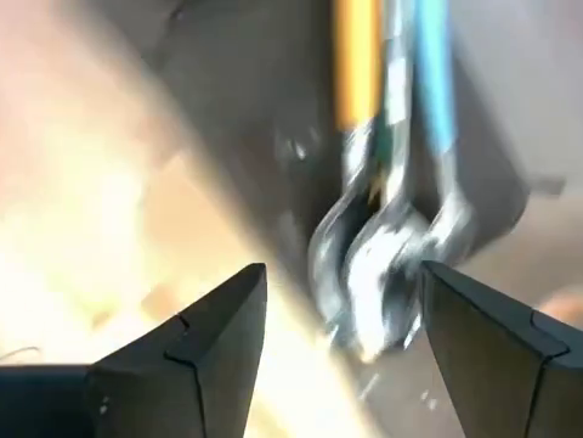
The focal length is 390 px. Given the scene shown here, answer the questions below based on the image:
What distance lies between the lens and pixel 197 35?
0.173 metres

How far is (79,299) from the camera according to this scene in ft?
0.626

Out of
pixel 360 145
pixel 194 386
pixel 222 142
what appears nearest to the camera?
pixel 194 386

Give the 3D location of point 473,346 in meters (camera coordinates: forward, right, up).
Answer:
(0.076, 0.036, -0.025)

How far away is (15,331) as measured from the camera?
19.1cm

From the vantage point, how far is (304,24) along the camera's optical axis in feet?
0.576

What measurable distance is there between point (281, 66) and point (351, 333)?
12.4cm

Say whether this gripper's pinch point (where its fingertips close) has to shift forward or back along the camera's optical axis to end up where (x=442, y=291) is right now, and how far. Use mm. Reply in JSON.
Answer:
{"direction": "back", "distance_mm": 20}

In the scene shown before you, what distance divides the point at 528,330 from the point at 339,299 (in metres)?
0.110

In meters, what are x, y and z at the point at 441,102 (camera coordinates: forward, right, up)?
(0.167, 0.065, 0.050)

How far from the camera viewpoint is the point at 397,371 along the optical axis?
0.706ft

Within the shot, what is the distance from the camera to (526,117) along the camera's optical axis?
7.47 inches

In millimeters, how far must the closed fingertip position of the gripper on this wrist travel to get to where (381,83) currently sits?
87

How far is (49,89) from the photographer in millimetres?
172

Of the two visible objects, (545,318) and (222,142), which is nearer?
(545,318)

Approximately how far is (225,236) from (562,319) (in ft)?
0.627

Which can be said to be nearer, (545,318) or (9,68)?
(545,318)

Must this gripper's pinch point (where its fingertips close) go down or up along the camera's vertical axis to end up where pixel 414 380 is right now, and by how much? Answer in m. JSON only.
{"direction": "down", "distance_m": 0.072}

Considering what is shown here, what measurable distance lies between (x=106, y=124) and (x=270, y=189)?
0.077m

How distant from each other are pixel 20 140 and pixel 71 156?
0.069 ft

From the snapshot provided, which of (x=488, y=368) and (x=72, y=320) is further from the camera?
(x=72, y=320)

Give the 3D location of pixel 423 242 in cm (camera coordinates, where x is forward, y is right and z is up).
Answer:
(17.7, 6.0, -1.1)

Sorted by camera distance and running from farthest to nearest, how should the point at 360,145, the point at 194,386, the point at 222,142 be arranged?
the point at 222,142 → the point at 360,145 → the point at 194,386

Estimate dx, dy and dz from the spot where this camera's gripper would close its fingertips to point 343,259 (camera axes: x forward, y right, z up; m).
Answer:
(0.064, 0.006, 0.000)

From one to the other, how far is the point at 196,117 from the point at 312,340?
12.4 centimetres

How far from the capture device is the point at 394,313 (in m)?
0.176

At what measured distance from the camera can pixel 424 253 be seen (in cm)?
17.8
